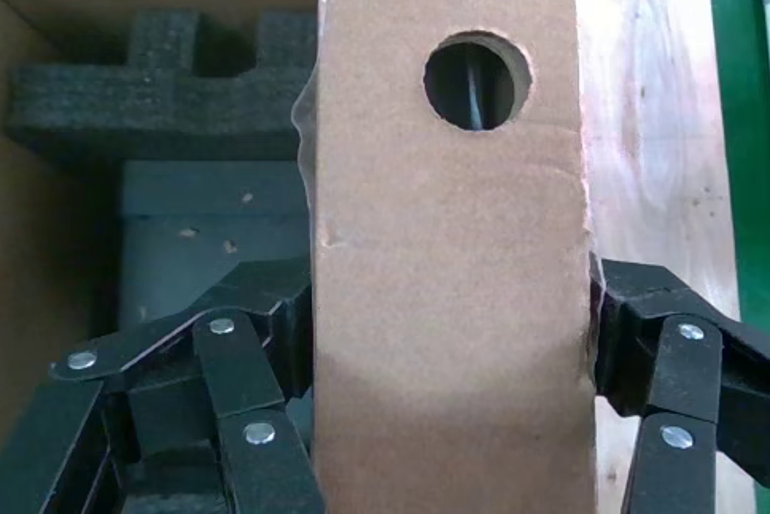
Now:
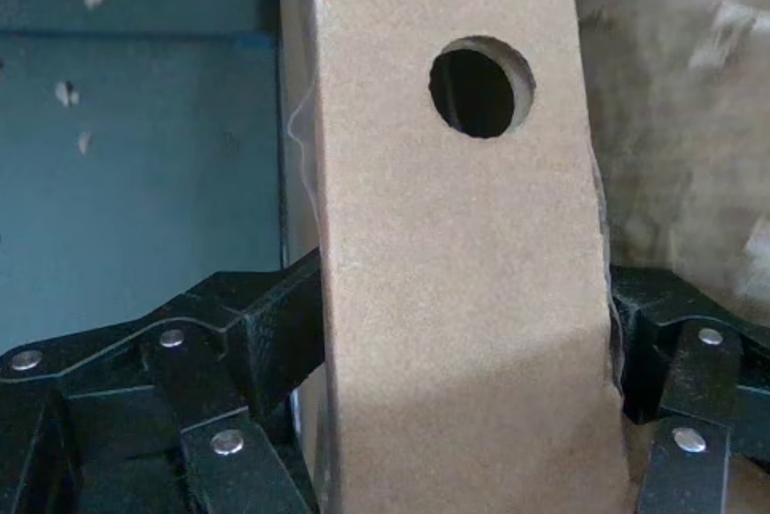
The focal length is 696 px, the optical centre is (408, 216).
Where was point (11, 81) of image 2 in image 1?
[202, 240]
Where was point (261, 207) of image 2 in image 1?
hidden
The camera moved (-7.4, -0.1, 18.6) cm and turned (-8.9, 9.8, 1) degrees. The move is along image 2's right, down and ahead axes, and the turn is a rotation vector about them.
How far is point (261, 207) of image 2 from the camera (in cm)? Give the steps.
Match in image 1: hidden, so can't triangulate
Depth by eye ≈ 28.1 cm
